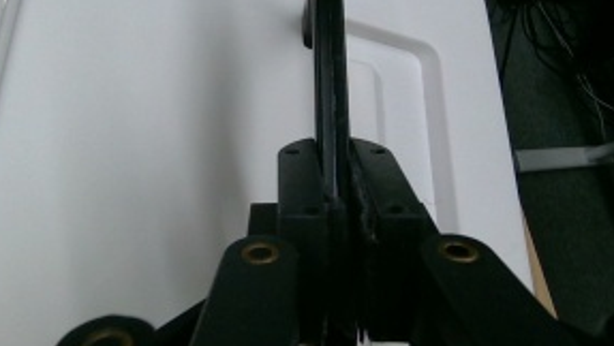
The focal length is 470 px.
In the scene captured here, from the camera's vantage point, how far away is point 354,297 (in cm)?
9.0

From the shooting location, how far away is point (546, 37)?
1.714 m

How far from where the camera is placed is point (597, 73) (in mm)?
1784

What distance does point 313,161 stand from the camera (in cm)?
10.4

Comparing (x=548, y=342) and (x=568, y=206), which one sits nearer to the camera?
(x=548, y=342)

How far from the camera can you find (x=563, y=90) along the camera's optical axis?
1.678 metres

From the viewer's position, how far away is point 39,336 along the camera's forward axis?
149 mm

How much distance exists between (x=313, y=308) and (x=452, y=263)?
25 millimetres

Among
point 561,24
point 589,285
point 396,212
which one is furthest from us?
point 561,24

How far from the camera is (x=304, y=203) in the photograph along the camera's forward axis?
0.274 feet

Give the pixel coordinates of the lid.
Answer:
[163,103]

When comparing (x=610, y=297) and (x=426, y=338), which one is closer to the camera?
(x=426, y=338)

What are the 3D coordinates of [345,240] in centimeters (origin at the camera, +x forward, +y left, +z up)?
(9.3, -0.7, -1.3)

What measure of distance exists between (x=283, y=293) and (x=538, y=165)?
62.87 inches

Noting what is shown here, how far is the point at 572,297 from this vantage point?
141.7 centimetres

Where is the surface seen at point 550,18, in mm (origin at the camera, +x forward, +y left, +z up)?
(1755, -926, 590)

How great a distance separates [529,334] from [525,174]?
5.037 ft

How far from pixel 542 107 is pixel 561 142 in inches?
5.22
